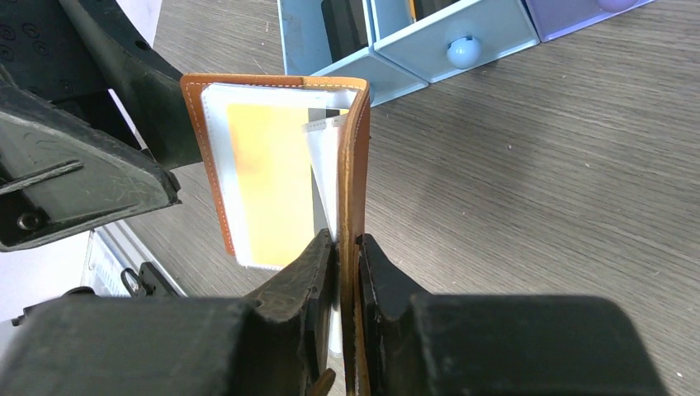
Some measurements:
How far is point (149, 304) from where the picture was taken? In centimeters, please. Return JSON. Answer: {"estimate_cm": 3}
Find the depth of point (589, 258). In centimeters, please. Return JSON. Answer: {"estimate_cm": 20}
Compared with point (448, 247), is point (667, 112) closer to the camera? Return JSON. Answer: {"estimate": true}
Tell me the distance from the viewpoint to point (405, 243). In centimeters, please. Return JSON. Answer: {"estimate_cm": 27}
